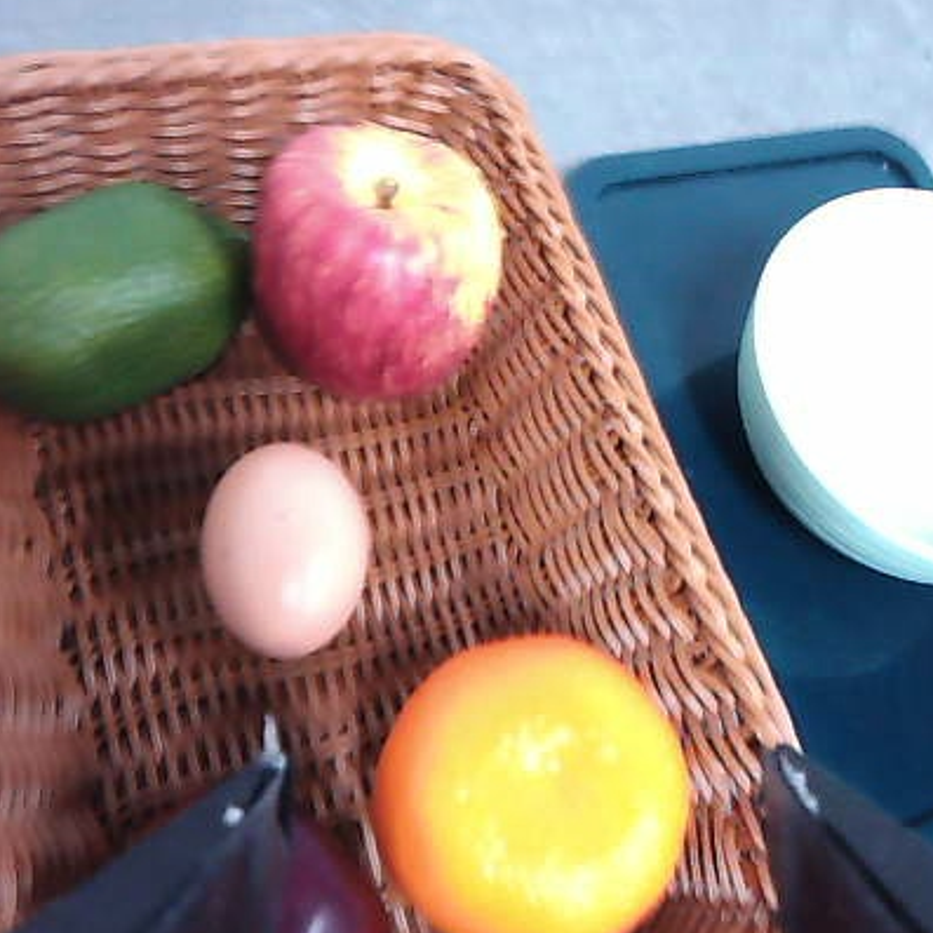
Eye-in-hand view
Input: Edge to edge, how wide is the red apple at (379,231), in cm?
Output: 7 centimeters.
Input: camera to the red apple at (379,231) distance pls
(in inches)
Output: 11 inches.
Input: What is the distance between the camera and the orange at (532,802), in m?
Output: 0.24 meters.
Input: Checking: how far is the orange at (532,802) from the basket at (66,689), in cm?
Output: 13 centimeters.
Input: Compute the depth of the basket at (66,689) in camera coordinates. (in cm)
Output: 28 centimeters.
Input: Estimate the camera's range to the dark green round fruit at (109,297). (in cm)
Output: 28 centimeters.
